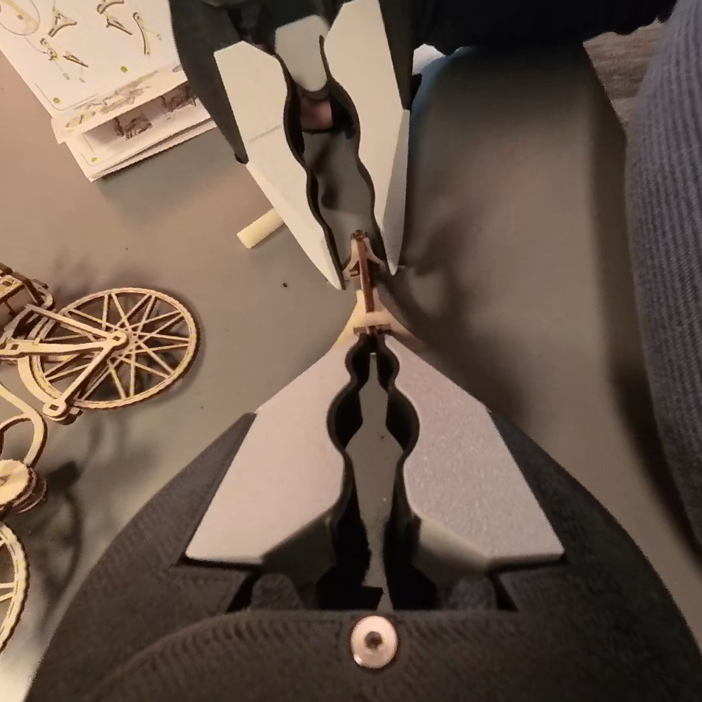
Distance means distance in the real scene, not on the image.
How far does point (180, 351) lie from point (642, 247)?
19.8 cm

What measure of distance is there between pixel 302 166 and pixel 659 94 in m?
0.125

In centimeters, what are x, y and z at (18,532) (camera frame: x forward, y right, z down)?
(16.2, -13.3, 7.5)

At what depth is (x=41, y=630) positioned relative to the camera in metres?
0.142

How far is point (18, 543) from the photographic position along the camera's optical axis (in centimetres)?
13.8

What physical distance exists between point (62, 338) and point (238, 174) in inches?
5.35

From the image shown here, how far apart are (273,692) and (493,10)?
327mm

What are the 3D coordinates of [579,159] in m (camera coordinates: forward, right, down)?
(0.215, 0.128, -0.105)

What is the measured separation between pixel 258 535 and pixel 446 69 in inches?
12.29

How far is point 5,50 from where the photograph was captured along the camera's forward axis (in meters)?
0.290

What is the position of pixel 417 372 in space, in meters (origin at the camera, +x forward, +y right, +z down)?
(0.110, 0.020, 0.007)

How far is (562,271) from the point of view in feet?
0.598

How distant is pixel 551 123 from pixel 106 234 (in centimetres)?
26.8

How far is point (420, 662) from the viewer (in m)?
0.045

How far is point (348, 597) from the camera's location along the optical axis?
0.131m

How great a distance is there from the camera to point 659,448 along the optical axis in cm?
13.7

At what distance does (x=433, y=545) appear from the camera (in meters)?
0.065

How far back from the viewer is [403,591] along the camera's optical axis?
0.129m
